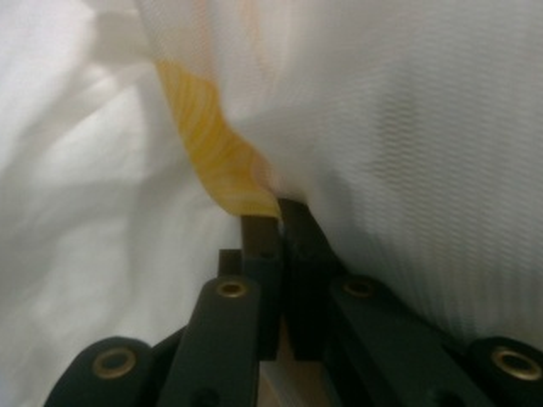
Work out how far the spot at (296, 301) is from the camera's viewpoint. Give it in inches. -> 3.2 inches
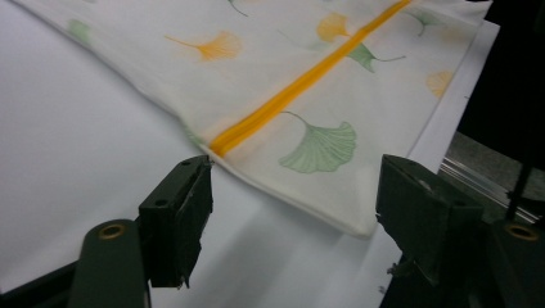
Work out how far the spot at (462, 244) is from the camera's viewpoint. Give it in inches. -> 2.7 inches
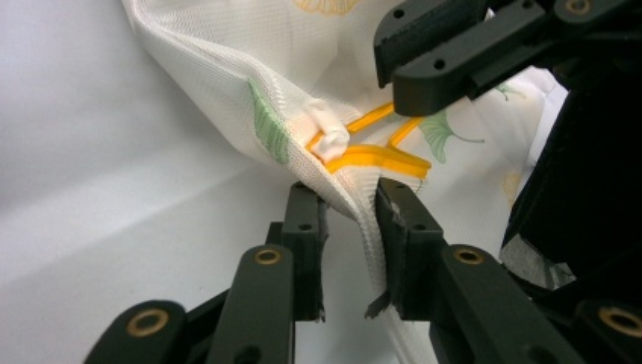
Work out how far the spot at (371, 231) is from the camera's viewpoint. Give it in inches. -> 3.5 inches
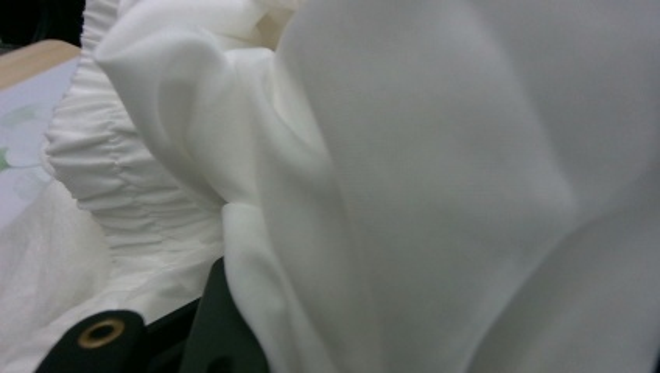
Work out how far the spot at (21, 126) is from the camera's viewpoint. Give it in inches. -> 16.2 inches
